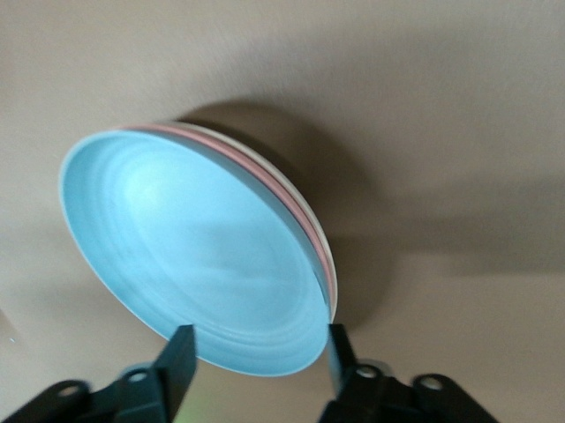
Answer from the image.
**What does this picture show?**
It shows a few round, shallow dishes stacked together on a plain beige surface, with a light blue one on top and black gripper fingers at the bottom edge.

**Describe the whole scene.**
A stack of round dishes in light blue, pink and an off-white colour sits against a plain beige surface. The stack casts a dark shadow toward the right. Two black gripper fingers reach in from the bottom of the view.

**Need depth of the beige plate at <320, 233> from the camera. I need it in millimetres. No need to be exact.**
Depth: 177 millimeters.

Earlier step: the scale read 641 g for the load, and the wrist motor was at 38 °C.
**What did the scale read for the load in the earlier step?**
The scale read 641 g.

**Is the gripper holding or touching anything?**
The gripper's fingers are at the near edge of the stacked dishes, but it isn't clear whether they are touching it.

